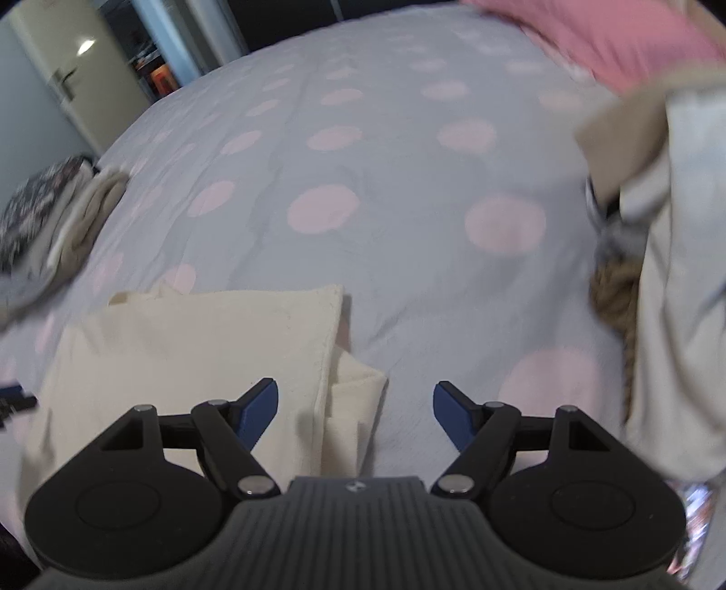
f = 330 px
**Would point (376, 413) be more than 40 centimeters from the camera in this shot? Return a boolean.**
False

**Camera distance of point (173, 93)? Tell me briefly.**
Close to 119.7 centimeters.

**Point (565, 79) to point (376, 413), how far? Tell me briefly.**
Roughly 59.0 centimeters in a straight line.

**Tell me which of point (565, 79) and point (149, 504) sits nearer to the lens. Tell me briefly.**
point (149, 504)

